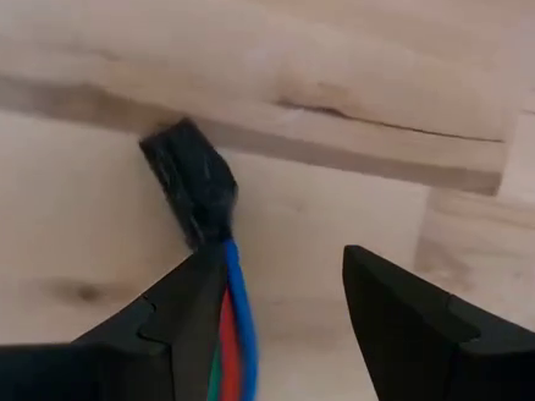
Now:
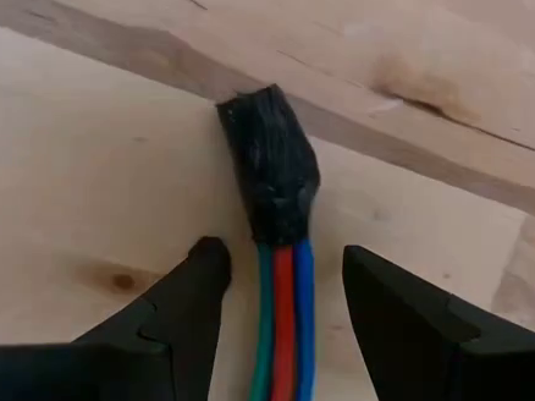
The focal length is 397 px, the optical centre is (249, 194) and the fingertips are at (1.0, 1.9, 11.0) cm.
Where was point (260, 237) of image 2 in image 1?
[194, 238]
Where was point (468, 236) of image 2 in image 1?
[381, 213]
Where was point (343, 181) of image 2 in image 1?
[261, 183]
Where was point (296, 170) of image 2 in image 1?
[214, 180]
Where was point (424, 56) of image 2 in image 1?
[318, 69]
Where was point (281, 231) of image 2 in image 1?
[210, 231]
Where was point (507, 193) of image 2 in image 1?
[410, 173]
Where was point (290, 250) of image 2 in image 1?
[221, 245]
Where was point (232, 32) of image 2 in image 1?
[144, 76]
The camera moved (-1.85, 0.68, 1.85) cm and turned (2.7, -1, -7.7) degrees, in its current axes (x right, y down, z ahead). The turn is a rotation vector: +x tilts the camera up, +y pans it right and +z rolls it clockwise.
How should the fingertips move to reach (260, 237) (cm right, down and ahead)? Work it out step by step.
Match in image 1: (194, 238)
Lens distortion: small
Without the rotation = (194, 238) rotated by (-2.7, 1, 7.7) degrees = (194, 250)
Parallax in x = 194 - 260 = -66 px
Pixels from centre = 194 - 249 = -55 px
Depth = (focal length * move right - pixels from centre * move ahead) / parallax = (397 * (-1.85) - (-55) * 1.85) / (-66) = (-734.45 - (-101.75)) / (-66) = -632.7 / (-66) = 9.6 cm
Right of the camera = (x - centre x) * depth / focal length = (260 - 249) * 9.6 / 397 = 0.3 cm
Down from the camera = (y - centre y) * depth / focal length = (237 - 194) * 9.6 / 397 = 1.0 cm
Offset = (right, down, depth) - fingertips = (0.3, 1.0, 9.6) - (1.0, 1.9, 11.0) = (-0.7, -0.9, -1.4) cm
Between the fingers? maybe
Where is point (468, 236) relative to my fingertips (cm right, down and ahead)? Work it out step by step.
Match in image 1: (381, 213)
Lens distortion: small
Without the rotation = (381, 213) rotated by (-2.7, 1, 7.7) degrees = (384, 250)
Parallax in x = 384 - 468 = -84 px
Pixels from centre = 384 - 249 = 135 px
Depth = (focal length * move right - pixels from centre * move ahead) / parallax = (397 * (-1.85) - 135 * 1.85) / (-84) = (-734.45 - 249.75) / (-84) = -984.2 / (-84) = 11.7 cm
Right of the camera = (x - centre x) * depth / focal length = (468 - 249) * 11.7 / 397 = 6.5 cm
Down from the camera = (y - centre y) * depth / focal length = (236 - 194) * 11.7 / 397 = 1.2 cm
Offset = (right, down, depth) - fingertips = (6.5, 1.2, 11.7) - (1.0, 1.9, 11.0) = (5.5, -0.7, 0.7) cm
Between the fingers? no
